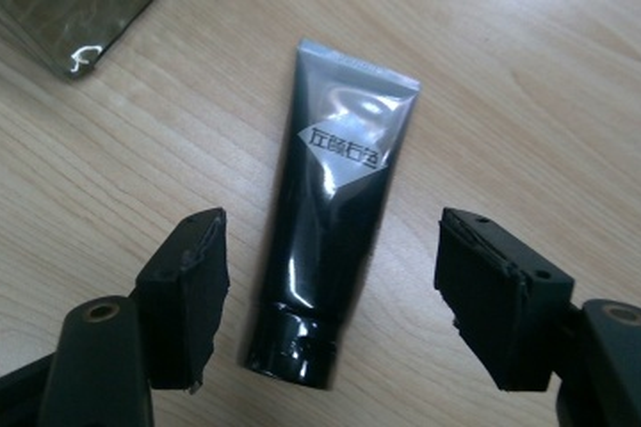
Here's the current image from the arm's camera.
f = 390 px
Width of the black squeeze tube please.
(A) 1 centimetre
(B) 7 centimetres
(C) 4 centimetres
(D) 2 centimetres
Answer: (C) 4 centimetres
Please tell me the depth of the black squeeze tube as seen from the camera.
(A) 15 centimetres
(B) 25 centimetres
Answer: (A) 15 centimetres
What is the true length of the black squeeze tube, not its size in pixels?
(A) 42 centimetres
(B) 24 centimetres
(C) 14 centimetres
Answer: (C) 14 centimetres
